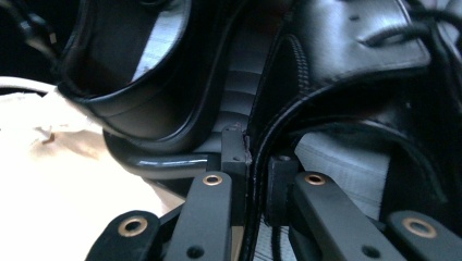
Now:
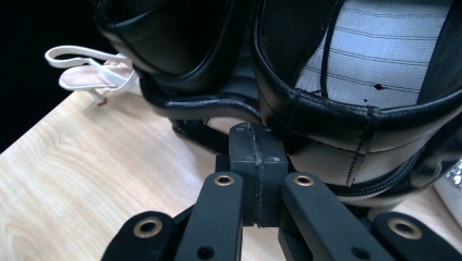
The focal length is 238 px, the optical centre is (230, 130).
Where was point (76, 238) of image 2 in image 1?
out of view
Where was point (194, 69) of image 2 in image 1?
[175, 131]
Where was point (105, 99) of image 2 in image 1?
[52, 135]
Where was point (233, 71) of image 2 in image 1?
[213, 127]
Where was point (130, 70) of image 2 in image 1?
hidden
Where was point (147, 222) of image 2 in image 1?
on the gripper
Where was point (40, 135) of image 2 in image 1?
out of view
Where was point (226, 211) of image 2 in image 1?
on the gripper
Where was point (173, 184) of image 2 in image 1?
hidden
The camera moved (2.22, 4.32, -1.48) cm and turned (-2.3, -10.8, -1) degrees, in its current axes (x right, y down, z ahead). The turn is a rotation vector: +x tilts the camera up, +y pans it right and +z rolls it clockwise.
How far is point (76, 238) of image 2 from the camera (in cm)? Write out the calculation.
Same point in image 1: out of view, so can't triangulate
Estimated depth ≈ 28.4 cm
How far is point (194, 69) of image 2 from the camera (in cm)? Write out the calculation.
Same point in image 1: (175, 131)
Lens distortion: small
With the camera's turn undone = (175, 131) rotated by (2.3, 10.8, 1) degrees = (221, 121)
Disparity in y = 121 - 69 = 52 px
Pixels from centre = 121 - 130 = -9 px
Depth = (focal length × move down - pixels from centre × move ahead) / disparity = (238 × 4.32 - (-9) × (-1.48)) / 52 = (1028.16 - 13.32) / 52 = 1014.84 / 52 = 19.5 cm
